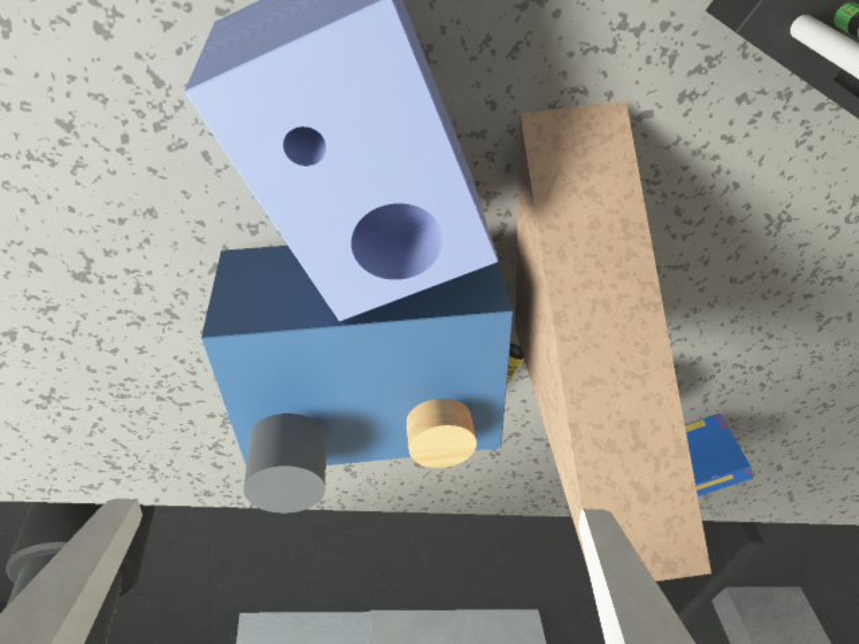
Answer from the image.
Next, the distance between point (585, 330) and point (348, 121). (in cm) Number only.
13.7
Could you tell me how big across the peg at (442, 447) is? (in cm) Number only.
3.4
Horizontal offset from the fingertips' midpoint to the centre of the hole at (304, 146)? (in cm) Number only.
1.7
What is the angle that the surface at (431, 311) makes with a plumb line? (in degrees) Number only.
2
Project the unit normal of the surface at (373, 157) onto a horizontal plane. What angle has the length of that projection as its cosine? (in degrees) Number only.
90
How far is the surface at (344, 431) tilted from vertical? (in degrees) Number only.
90
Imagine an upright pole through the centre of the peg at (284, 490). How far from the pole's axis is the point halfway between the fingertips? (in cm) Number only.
16.0
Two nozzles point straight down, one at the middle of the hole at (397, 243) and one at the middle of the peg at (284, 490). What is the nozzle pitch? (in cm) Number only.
13.3
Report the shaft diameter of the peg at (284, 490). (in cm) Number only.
3.8
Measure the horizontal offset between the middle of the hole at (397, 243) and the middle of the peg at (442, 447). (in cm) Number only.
11.6
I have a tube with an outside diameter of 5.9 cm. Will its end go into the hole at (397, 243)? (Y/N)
N.
